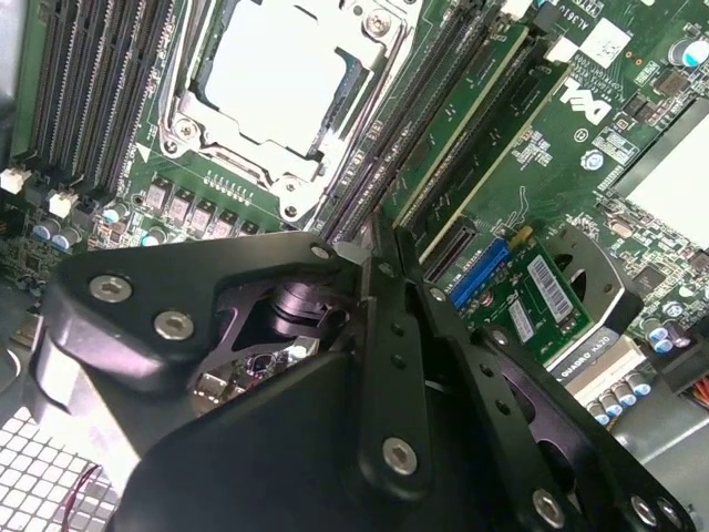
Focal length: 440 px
- what depth is the square silver processor socket at [277, 77] at
- About 15.8 centimetres.
- Which sits in front relative to the camera, the spot at [448, 22] or the spot at [260, 444]?
- The spot at [260, 444].
- Please give distance of the square silver processor socket at [277, 77] from the spot at [238, 249].
- About 8.7 centimetres.
- How far off is the spot at [238, 249] from whoever took this picture?
- About 10.0 centimetres.
- please estimate depth for the spot at [676, 96]
- About 15.8 centimetres.
- Estimate the camera's range to the spot at [274, 288].
- About 11.1 centimetres.
- Depth estimate for the spot at [632, 274], please.
- About 19.7 centimetres.
